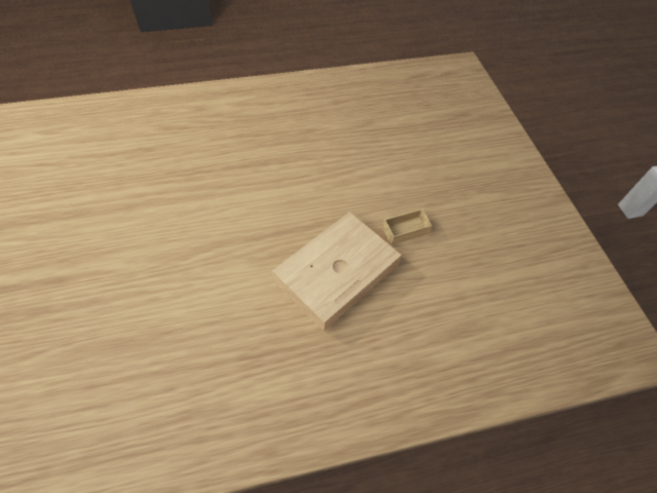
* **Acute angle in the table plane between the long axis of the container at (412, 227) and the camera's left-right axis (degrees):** 20°
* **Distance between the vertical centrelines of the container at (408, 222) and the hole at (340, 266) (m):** 0.177 m
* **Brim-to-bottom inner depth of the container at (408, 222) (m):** 0.028 m
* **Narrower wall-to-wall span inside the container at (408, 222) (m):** 0.043 m
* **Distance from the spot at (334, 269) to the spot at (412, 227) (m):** 0.206 m
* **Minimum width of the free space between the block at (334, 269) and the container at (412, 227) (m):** 0.025 m
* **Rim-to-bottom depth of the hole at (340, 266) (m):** 0.009 m
